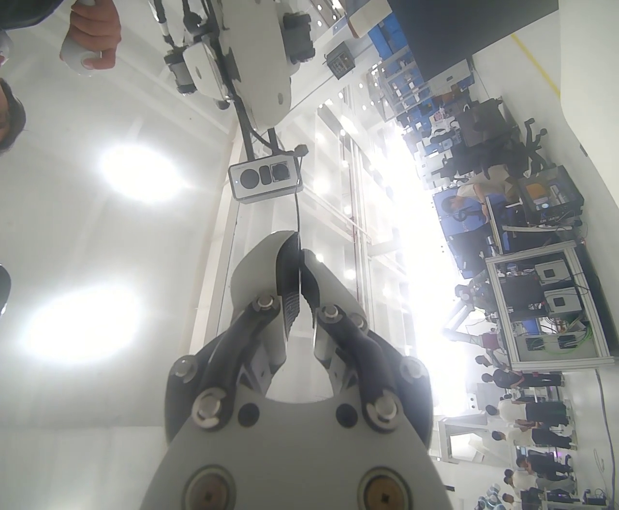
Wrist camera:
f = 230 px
Input: Please verify whether the lens is less than 300 centimeters from the point at x=203, y=290.
Options: Yes | No
Output: No
Input: Please verify whether the lens is less than 280 centimeters from the point at x=433, y=92.
Options: Yes | No
Output: No
Input: Please verify whether the lens is less than 100 centimeters from the point at x=398, y=17.
Options: Yes | No
Output: Yes
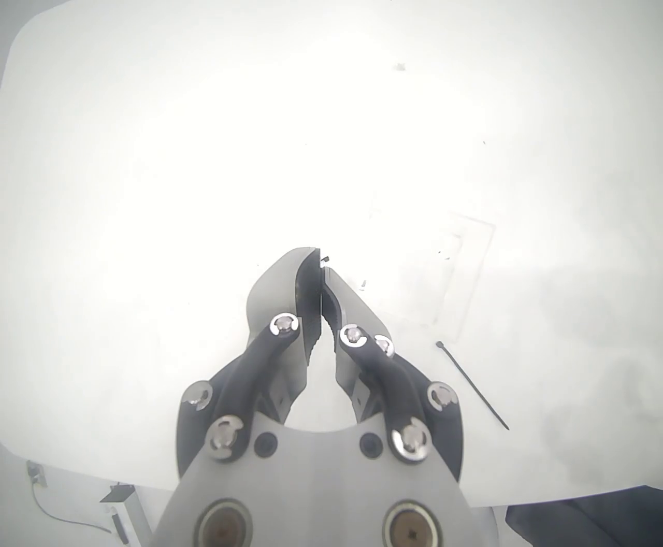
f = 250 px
Input: Please verify whether the lens is less than 10 centimeters from the point at x=266, y=167.
Options: No | Yes
Output: No
Input: Please verify whether the lens is less than 30 centimeters from the point at x=528, y=341.
Options: No | Yes
Output: Yes
Input: Please verify whether the lens is less than 12 centimeters from the point at x=365, y=157.
Options: No | Yes
Output: No
